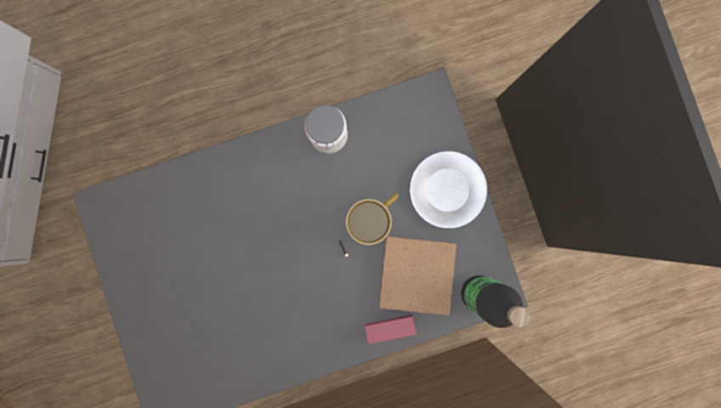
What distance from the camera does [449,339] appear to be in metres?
1.957

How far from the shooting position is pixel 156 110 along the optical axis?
78.30 inches

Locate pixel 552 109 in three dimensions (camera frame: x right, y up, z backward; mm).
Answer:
(522, 258, -1525)

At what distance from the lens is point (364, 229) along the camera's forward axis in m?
1.169

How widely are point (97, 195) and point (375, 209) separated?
1.920 ft

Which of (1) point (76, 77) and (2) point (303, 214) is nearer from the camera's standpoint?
(2) point (303, 214)

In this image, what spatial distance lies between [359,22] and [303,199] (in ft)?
3.440

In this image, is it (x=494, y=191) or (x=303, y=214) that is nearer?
(x=303, y=214)

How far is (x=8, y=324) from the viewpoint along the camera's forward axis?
1.961m

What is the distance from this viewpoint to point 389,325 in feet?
3.736

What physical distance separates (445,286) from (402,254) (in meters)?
0.110

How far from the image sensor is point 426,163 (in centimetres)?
116.4

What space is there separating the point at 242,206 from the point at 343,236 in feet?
0.727

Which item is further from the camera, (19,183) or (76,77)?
(76,77)

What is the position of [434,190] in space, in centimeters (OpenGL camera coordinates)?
(15.6, 2.8, -117.2)

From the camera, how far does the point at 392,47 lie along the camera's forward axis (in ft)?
6.549

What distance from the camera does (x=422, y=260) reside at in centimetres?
114.6
